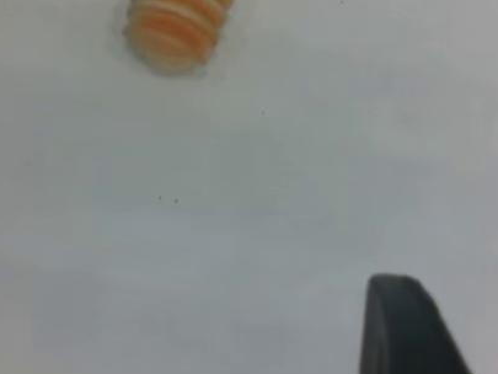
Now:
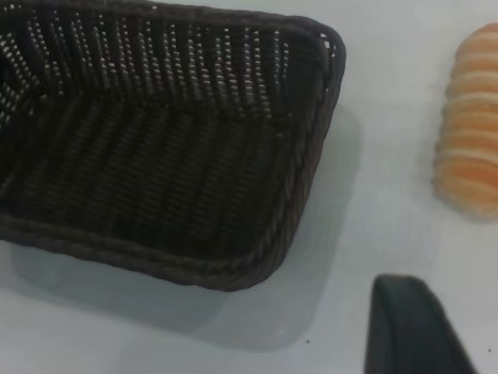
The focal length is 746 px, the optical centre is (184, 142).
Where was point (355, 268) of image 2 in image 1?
[39, 115]
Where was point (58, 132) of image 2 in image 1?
out of view
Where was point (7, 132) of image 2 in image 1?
out of view
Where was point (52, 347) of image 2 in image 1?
out of view
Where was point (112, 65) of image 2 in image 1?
out of view
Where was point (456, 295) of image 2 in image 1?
[135, 145]
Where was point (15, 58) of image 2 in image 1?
out of view
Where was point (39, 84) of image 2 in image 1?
out of view
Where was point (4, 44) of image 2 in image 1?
out of view
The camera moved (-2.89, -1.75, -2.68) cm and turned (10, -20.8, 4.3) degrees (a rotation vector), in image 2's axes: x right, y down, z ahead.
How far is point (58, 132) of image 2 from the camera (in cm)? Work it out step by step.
Same point in image 1: out of view, so can't triangulate
Estimated depth ≈ 61.2 cm
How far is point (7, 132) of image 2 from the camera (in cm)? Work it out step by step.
Same point in image 1: out of view, so can't triangulate
Estimated depth ≈ 61.6 cm
